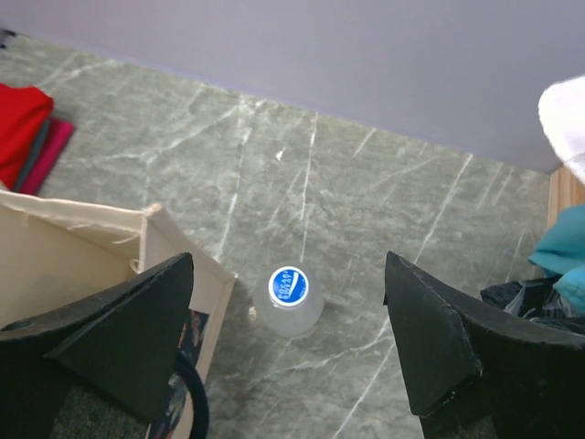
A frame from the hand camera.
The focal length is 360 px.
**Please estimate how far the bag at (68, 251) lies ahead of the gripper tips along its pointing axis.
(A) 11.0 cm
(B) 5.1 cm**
A

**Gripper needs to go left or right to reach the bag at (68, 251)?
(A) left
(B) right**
A

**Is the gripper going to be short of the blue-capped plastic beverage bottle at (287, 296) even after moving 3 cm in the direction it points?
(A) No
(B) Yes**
B

